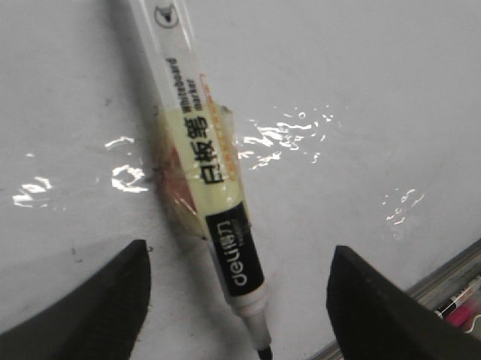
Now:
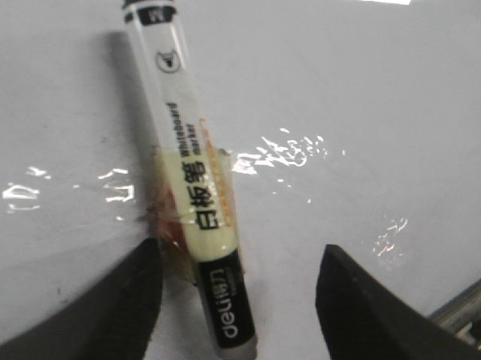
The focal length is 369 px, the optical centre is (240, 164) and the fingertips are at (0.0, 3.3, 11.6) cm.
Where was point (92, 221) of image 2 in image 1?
[101, 183]
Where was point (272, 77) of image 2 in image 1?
[271, 38]
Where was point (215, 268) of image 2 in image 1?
[221, 220]
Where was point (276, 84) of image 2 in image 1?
[276, 45]
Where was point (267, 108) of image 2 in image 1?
[268, 70]
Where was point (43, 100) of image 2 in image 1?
[45, 65]
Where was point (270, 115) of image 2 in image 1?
[271, 77]
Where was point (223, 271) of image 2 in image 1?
[230, 223]
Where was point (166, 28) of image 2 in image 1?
out of view
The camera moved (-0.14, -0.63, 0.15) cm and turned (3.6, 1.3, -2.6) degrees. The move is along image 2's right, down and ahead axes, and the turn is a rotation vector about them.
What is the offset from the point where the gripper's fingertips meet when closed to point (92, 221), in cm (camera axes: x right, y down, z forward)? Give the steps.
Match in image 1: (101, 183)
Lens distortion: small
Without the rotation = (101, 183) rotated by (-3.6, -1.3, 2.6) degrees = (89, 200)
Parallax in y = 200 - 221 = -21 px
Pixels from centre = 200 - 164 = 36 px
Depth = (focal length · move down - pixels from centre · move ahead) / parallax = (369 · (-0.63) - 36 · 0.15) / (-21) = (-232.47 - 5.4) / (-21) = -237.87 / (-21) = 11.3 cm
Right of the camera = (x - centre x) · depth / focal length = (92 - 240) · 11.3 / 369 = -4.5 cm
Down from the camera = (y - centre y) · depth / focal length = (221 - 164) · 11.3 / 369 = 1.7 cm
From the fingertips = (right, down, depth) - fingertips = (-4.5, 1.7, 11.3) - (0.0, 3.3, 11.6) = (-4.5, -1.6, -0.3) cm
Would closing now pinch that exact spot? maybe
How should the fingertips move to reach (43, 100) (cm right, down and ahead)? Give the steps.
Match in image 1: (45, 65)
Lens distortion: small
Without the rotation = (45, 65) rotated by (-3.6, -1.3, 2.6) degrees = (41, 80)
Parallax in y = 80 - 100 = -20 px
Pixels from centre = 80 - 164 = -84 px
Depth = (focal length · move down - pixels from centre · move ahead) / parallax = (369 · (-0.63) - (-84) · 0.15) / (-20) = (-232.47 - (-12.6)) / (-20) = -219.87 / (-20) = 11.0 cm
Right of the camera = (x - centre x) · depth / focal length = (43 - 240) · 11.0 / 369 = -5.9 cm
Down from the camera = (y - centre y) · depth / focal length = (100 - 164) · 11.0 / 369 = -1.9 cm
From the fingertips = (right, down, depth) - fingertips = (-5.9, -1.9, 11.0) - (0.0, 3.3, 11.6) = (-5.9, -5.2, -0.6) cm
Would closing now pinch that exact spot? no
